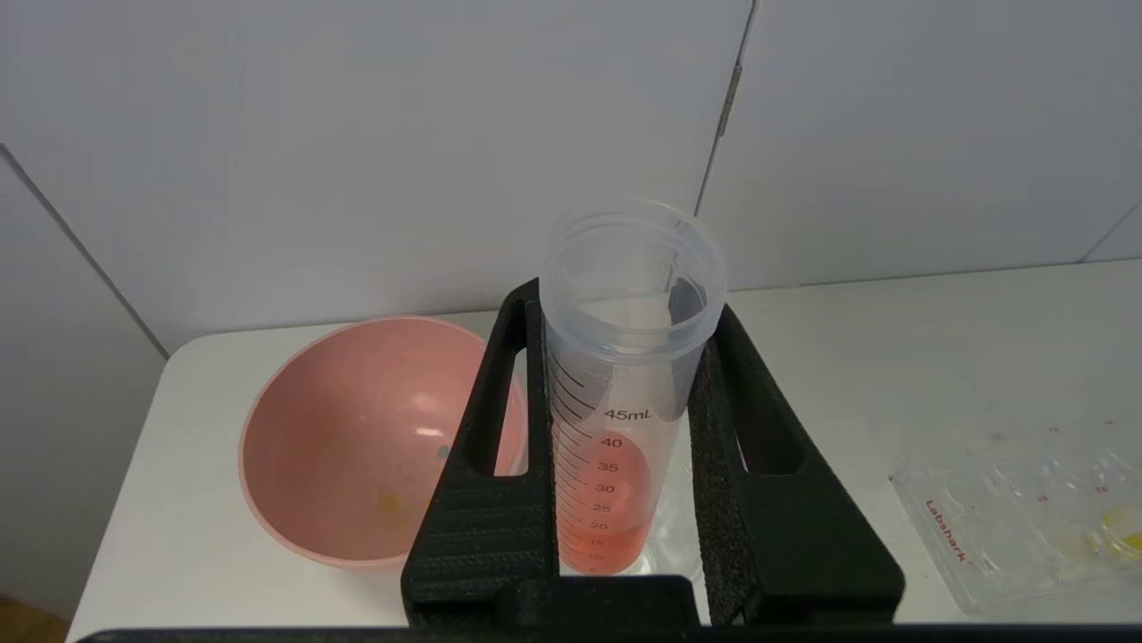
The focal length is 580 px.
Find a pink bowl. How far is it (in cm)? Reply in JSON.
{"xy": [359, 407], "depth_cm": 36.5}
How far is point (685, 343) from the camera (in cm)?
10.0
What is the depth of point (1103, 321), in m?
0.484
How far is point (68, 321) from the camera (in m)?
0.392
